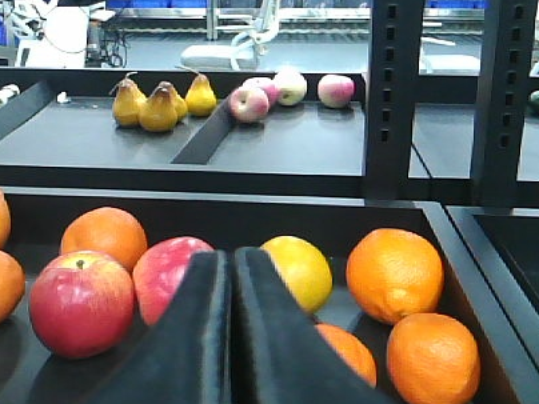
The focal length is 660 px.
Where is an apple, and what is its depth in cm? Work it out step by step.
Pixel: (82, 295)
Edge pixels: (82, 251), (82, 358)
Size in pixels = 358 - 251 = 107 px
Real size ≈ 9.4 cm
Depth = focal length × real size / size in pixels = 660 × 9.4 / 107 = 58.0 cm
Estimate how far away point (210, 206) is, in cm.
79.6
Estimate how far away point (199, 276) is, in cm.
10.5
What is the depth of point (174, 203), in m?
0.80
